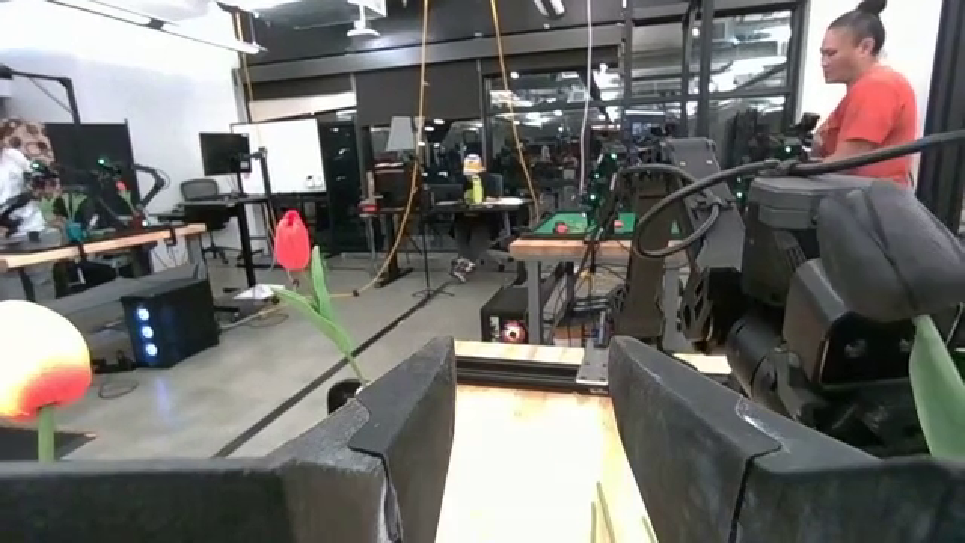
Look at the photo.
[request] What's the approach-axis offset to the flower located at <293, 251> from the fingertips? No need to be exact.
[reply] About 31 cm along the axis.
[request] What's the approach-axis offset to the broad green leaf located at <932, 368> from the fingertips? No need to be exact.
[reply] About 7 cm along the axis.
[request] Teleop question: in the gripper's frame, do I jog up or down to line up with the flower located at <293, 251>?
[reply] It's down.
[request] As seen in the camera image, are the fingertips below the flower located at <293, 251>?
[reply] Yes.
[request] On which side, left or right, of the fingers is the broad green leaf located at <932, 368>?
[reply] Right, that's it.
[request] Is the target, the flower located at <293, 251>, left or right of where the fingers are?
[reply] From what I can see, left.
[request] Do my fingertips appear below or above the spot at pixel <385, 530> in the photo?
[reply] The fingertips appear above the spot at pixel <385, 530> in the photo.
